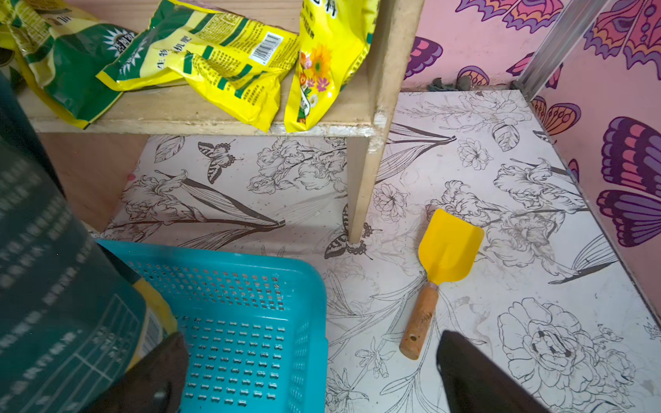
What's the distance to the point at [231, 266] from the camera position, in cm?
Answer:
about 25.7 cm
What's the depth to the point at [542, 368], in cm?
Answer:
about 31.9 cm
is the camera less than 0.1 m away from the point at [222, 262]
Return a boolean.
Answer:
false
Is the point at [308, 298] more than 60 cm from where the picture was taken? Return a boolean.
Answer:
false
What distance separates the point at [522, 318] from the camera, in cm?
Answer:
about 34.4 cm
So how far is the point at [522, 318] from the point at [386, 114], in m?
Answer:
about 0.314 m
